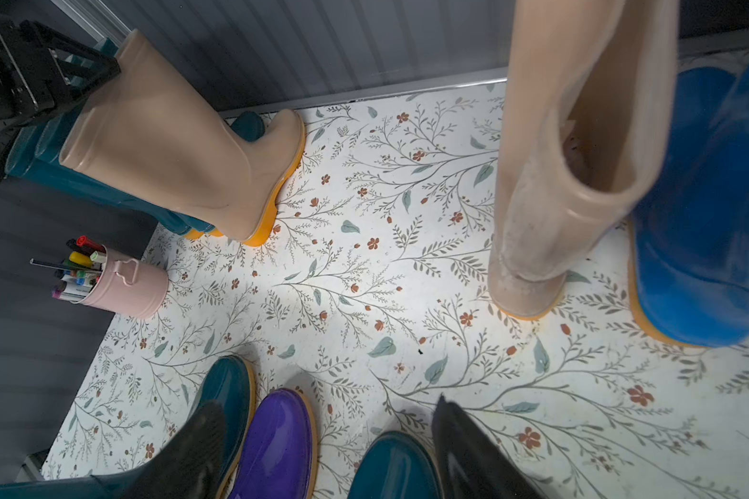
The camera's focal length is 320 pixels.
From the wrist camera's view, which side of the dark teal rain boot @ (393, 498) faces away from the gripper: left or right?
=> right
If the photo were rotated 180 degrees, which side of the dark teal rain boot @ (393, 498) would the beige boot @ (151, 142) be on, left or right?
=> right
In top-left-origin pixel coordinates, is the y of the beige boot @ (151, 142) minus the y of the dark teal rain boot @ (393, 498) negative or positive?
=> negative
